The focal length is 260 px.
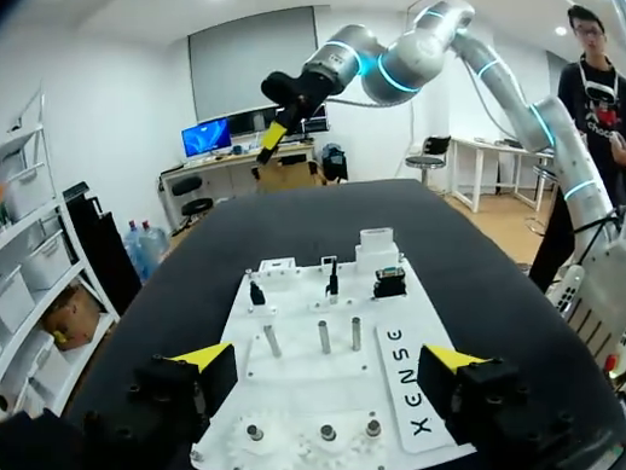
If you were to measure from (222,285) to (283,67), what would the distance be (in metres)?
3.160

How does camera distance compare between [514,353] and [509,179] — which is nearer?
[514,353]

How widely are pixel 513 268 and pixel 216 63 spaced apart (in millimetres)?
3683

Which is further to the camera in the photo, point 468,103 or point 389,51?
point 468,103

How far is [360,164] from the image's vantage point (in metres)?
2.921

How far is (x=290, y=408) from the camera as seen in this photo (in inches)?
7.18

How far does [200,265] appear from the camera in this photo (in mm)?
456

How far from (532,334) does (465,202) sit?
8.673 feet

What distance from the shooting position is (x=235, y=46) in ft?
8.366

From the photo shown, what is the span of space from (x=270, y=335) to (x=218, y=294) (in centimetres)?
17.7

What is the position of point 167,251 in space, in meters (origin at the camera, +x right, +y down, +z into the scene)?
(-1.193, 0.118, 1.839)

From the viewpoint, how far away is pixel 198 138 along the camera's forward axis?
277.3cm

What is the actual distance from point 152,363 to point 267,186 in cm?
183.4

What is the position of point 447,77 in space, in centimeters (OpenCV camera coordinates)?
(139.8, -172.4, 206.7)

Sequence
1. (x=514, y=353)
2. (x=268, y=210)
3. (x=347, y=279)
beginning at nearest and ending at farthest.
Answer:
(x=514, y=353) < (x=347, y=279) < (x=268, y=210)

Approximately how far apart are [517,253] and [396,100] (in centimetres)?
182.6

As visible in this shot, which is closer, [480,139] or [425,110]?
[480,139]

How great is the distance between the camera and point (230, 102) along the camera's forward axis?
2874mm

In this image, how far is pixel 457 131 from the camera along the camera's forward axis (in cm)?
226.4

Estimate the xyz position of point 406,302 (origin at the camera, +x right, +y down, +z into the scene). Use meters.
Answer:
(0.114, 0.082, 0.288)

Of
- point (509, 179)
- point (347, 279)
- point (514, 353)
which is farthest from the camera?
point (509, 179)

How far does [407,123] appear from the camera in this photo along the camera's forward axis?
2.648m

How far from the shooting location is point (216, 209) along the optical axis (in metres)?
0.782
